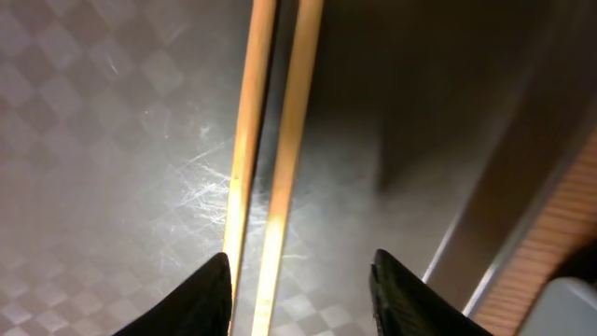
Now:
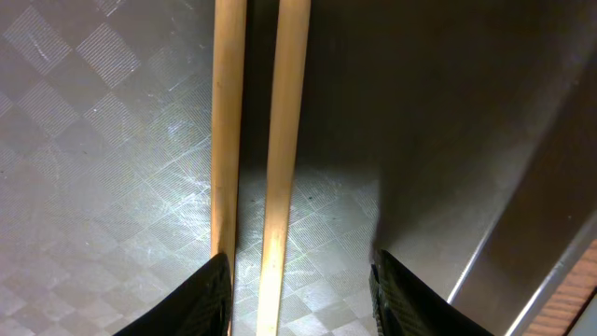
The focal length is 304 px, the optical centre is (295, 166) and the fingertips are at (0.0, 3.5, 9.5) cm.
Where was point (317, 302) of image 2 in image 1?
[309, 284]
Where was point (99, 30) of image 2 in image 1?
[157, 54]
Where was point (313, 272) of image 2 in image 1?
[307, 256]
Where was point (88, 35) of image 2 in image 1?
[149, 56]
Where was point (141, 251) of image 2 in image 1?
[165, 230]
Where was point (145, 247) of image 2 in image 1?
[169, 226]
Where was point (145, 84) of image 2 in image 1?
[188, 94]
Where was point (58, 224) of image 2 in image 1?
[102, 203]
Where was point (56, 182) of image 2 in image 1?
[106, 169]
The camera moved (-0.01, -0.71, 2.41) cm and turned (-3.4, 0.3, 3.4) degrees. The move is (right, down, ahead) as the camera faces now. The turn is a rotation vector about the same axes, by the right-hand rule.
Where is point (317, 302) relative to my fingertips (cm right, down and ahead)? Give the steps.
Match in image 1: (309, 284)
Lens distortion: small
Corrected for the turn = (309, 284) rotated by (3.4, -0.3, -3.4) degrees = (313, 263)
Parallax in y = 263 - 302 = -39 px
Pixels from centre = 263 - 166 = 97 px
Depth = (focal length * move down - pixels from centre * move ahead) / parallax = (304 * (-0.71) - 97 * 2.41) / (-39) = (-215.84 - 233.77) / (-39) = -449.61 / (-39) = 11.5 cm
Right of the camera = (x - centre x) * depth / focal length = (317 - 295) * 11.5 / 304 = 0.8 cm
Down from the camera = (y - centre y) * depth / focal length = (302 - 166) * 11.5 / 304 = 5.1 cm
From the fingertips = (right, down, depth) - fingertips = (0.8, 5.1, 11.5) - (0.0, 3.5, 9.5) = (0.8, 1.6, 2.0) cm
Would closing now pinch that exact spot? no
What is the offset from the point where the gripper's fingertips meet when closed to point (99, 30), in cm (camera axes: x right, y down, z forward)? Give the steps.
Match in image 1: (157, 54)
Lens distortion: small
Corrected for the turn = (157, 54) rotated by (3.4, -0.3, -3.4) degrees = (145, 41)
Parallax in x = 145 - 99 = 46 px
Pixels from centre = 145 - 295 = -150 px
Depth = (focal length * move right - pixels from centre * move ahead) / parallax = (304 * (-0.01) - (-150) * 2.41) / 46 = (-3.04 - (-361.5)) / 46 = 358.46 / 46 = 7.8 cm
Right of the camera = (x - centre x) * depth / focal length = (99 - 295) * 7.8 / 304 = -5.0 cm
Down from the camera = (y - centre y) * depth / focal length = (30 - 166) * 7.8 / 304 = -3.5 cm
From the fingertips = (right, down, depth) - fingertips = (-5.0, -3.5, 7.8) - (0.0, 3.5, 9.5) = (-5.0, -7.0, -1.7) cm
Would closing now pinch that exact spot? no
